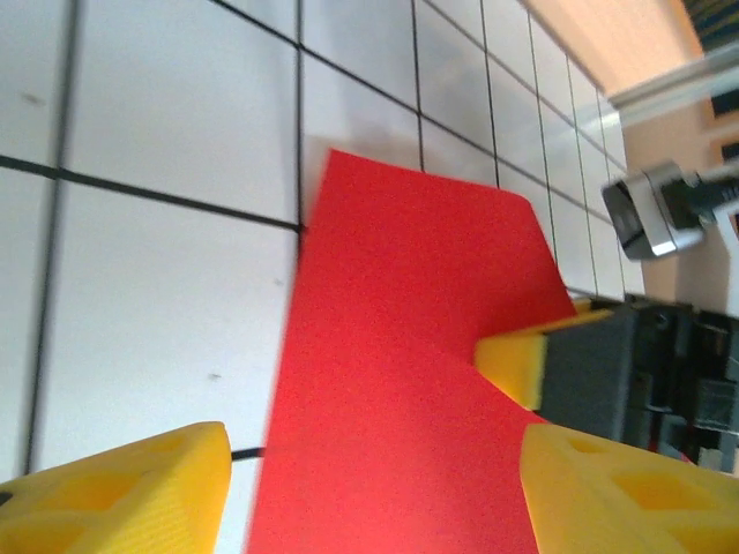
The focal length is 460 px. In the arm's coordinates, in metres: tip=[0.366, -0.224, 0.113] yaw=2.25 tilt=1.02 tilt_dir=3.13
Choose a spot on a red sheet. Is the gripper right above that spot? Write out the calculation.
Red sheet: pixel (394, 444)
Going straight down, the gripper lands at: (165, 425)
Offset right in the picture ≈ 0.099 m
Offset up in the picture ≈ -0.012 m
Picture right, in the arm's axes = (cos(yaw), sin(yaw)) = (cos(2.25), sin(2.25)) = (-0.628, 0.778)
Picture up, in the arm's axes = (-sin(yaw), cos(yaw)) = (-0.778, -0.628)
Move = offset right · picture right + offset up · picture up = 0.099 · (-0.628, 0.778) + (-0.012) · (-0.778, -0.628) = (-0.053, 0.085) m
Target = tip + move = (0.366, -0.224) + (-0.053, 0.085) = (0.313, -0.139) m
Length of the move = √((-0.053)² + 0.085²) = 0.100 m
Lined up (within 0.02 m)? 0.100 ≥ 0.02, so no
